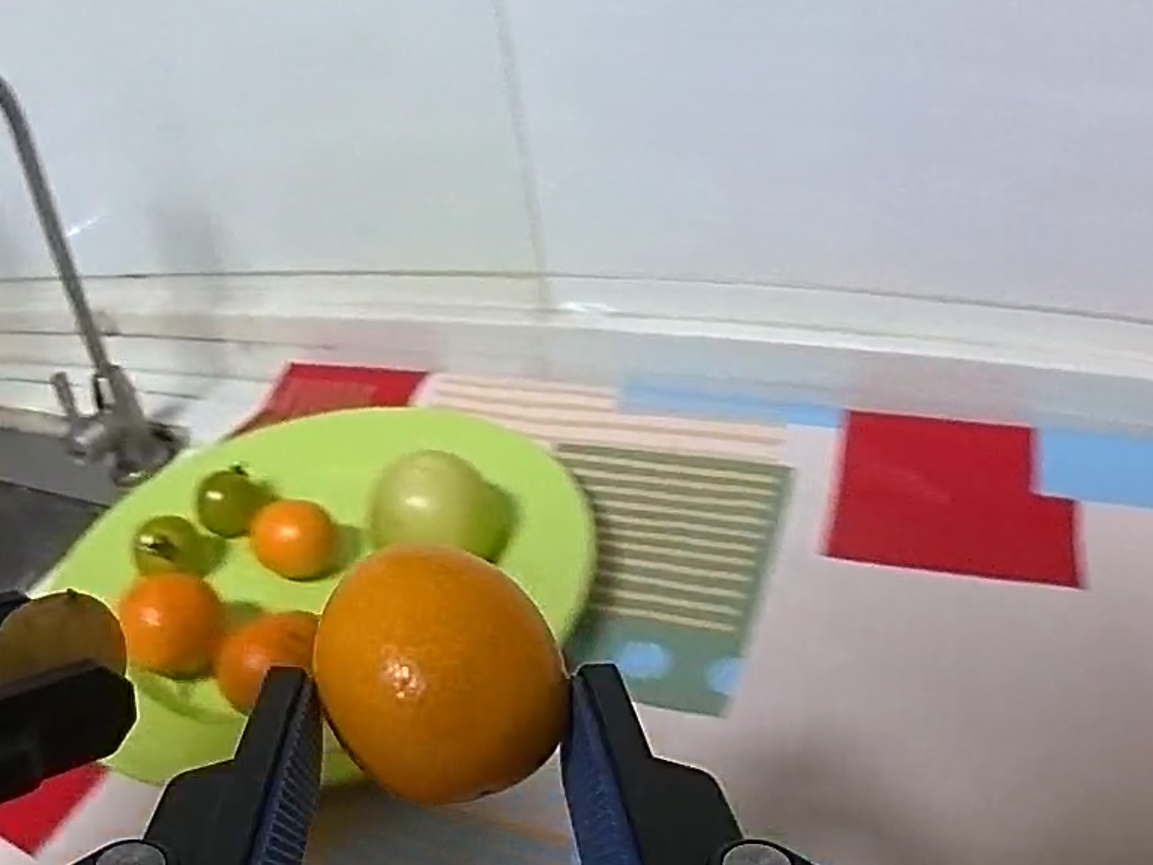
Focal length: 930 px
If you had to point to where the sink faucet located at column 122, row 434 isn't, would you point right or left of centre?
Right
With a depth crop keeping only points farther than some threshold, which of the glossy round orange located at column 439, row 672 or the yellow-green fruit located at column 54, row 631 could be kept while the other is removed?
The yellow-green fruit
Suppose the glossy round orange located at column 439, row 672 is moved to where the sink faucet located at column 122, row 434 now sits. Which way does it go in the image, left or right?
Left
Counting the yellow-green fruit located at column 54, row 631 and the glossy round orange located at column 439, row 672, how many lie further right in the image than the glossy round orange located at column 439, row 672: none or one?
None
